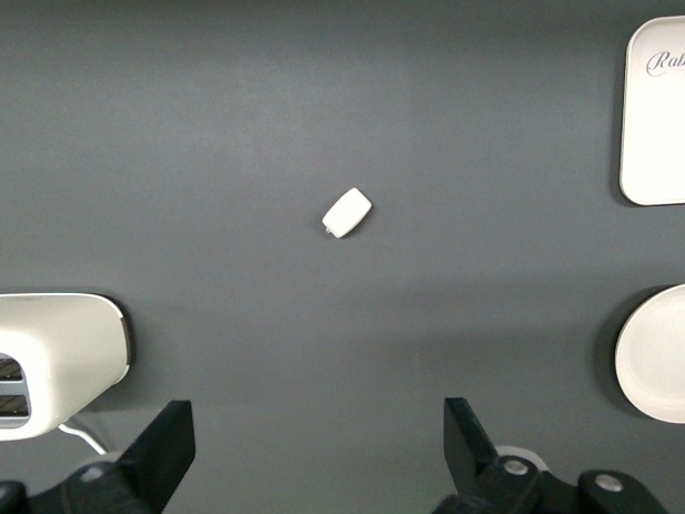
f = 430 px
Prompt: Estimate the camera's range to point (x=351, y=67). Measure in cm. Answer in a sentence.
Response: It's 53.7 cm away.

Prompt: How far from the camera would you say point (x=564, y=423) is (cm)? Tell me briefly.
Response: Roughly 60.3 cm from the viewpoint.

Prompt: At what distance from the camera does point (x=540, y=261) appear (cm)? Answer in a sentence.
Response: I'd say 56.7 cm.

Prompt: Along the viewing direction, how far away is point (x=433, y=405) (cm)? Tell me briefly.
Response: Around 60.7 cm.

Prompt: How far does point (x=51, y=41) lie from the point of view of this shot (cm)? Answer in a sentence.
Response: It's about 54.6 cm away.

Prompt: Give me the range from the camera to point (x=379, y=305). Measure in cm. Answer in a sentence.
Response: Its depth is about 58.6 cm.

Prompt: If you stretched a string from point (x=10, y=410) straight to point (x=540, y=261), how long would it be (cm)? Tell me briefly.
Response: Best guess: 65.1 cm.

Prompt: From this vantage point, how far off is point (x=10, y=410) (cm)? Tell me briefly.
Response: Around 46.4 cm.

